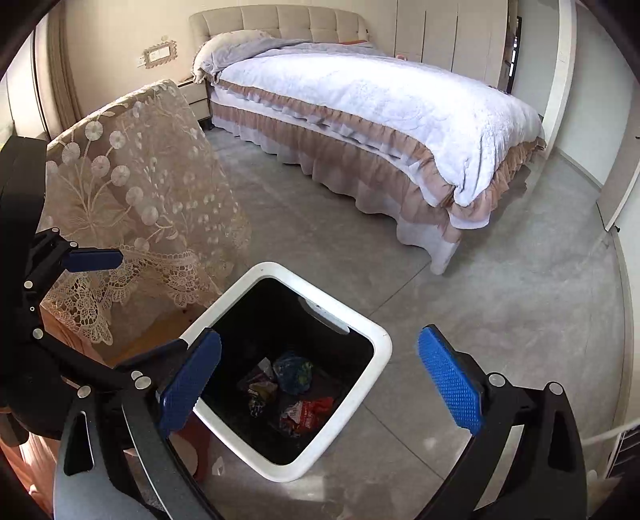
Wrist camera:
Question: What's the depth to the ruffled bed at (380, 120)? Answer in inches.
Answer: Approx. 20.3 inches.

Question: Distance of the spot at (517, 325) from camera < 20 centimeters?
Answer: No.

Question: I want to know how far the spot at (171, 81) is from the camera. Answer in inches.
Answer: Approx. 10.8 inches.

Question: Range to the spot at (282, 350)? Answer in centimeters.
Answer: Approx. 46.0 centimeters.

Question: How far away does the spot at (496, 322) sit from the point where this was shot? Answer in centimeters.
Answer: Approx. 53.7 centimeters.

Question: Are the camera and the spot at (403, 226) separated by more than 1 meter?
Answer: No.

